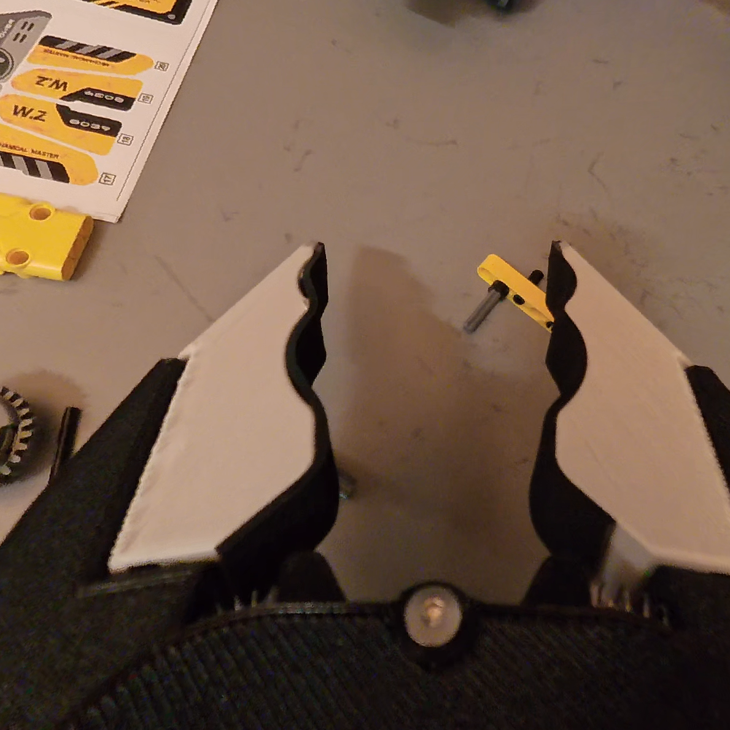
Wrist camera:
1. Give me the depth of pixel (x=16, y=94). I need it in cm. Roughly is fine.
19 cm
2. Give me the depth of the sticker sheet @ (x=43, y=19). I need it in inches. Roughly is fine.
8 in
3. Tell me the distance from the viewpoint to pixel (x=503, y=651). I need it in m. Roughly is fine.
0.05 m
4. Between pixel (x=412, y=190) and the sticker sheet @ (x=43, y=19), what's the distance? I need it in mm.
157 mm
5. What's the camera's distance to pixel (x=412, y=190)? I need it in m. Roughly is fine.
0.19 m
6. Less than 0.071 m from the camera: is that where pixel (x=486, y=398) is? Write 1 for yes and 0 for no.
0
